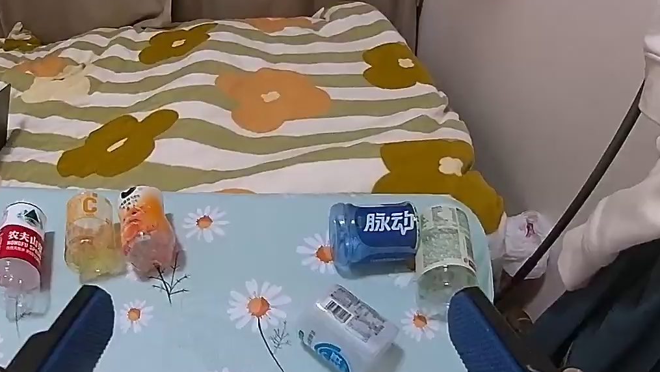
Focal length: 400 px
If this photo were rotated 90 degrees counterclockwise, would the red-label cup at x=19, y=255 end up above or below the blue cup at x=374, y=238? below
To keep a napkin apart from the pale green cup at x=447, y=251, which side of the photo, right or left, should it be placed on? left
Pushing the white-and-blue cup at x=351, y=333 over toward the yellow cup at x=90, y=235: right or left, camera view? left
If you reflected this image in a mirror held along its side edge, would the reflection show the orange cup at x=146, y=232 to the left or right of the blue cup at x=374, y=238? right
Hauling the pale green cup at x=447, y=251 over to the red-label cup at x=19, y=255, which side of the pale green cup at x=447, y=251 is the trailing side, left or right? right
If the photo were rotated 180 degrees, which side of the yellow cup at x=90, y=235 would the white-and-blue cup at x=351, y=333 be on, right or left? left
